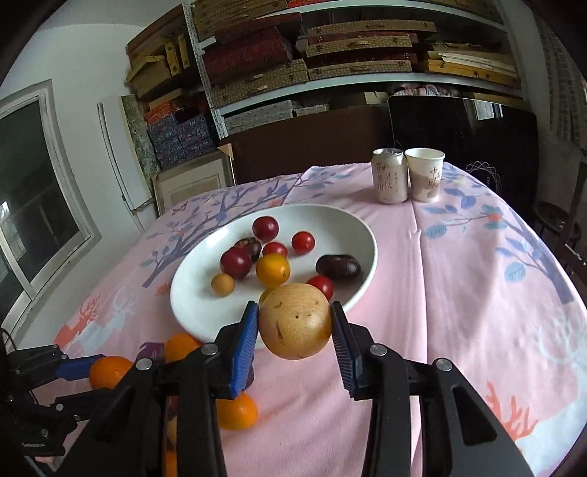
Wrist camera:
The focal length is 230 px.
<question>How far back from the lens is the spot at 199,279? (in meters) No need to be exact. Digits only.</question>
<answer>0.29</answer>
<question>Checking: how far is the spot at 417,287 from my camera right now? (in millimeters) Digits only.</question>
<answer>212</answer>
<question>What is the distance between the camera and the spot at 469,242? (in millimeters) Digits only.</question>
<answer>231</answer>
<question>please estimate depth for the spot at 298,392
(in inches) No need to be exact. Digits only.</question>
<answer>6</answer>
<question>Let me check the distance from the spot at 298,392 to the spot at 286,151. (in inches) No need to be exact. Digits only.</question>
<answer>45</answer>
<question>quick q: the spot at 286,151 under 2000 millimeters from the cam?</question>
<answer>yes</answer>
